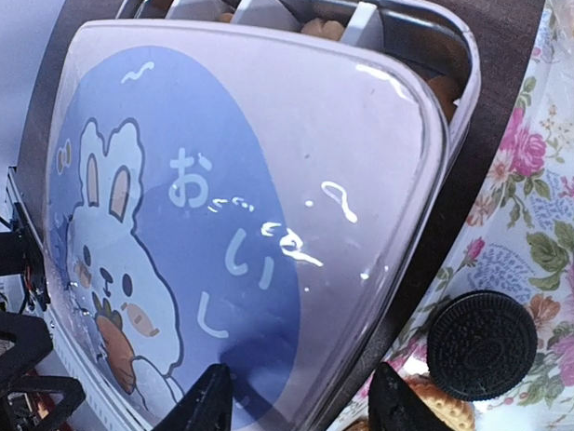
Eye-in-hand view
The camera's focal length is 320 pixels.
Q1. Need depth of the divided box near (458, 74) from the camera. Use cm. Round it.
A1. 9 cm

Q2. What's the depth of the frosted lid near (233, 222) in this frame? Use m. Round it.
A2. 0.08 m

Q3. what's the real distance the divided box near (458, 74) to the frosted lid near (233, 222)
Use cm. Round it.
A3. 9 cm

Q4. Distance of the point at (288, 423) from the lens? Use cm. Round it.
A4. 8 cm

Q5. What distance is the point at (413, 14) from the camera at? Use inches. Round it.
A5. 3 in

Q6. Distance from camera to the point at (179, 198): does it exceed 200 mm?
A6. Nope

